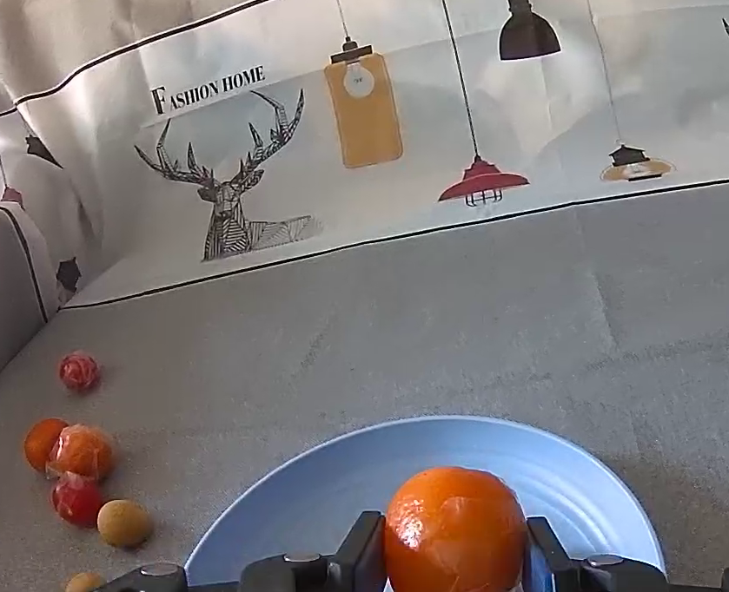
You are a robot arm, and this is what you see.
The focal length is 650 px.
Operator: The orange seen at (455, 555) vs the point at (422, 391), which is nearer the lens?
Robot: The orange seen at (455, 555)
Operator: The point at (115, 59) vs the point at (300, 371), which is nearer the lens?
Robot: The point at (300, 371)
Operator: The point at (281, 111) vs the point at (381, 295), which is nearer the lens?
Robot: The point at (381, 295)
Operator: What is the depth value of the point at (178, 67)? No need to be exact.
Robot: About 641 millimeters
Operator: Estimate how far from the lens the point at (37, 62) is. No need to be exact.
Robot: About 654 millimeters
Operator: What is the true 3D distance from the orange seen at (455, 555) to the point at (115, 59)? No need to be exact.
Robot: About 674 millimeters
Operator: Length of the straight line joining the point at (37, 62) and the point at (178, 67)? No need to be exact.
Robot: About 187 millimeters
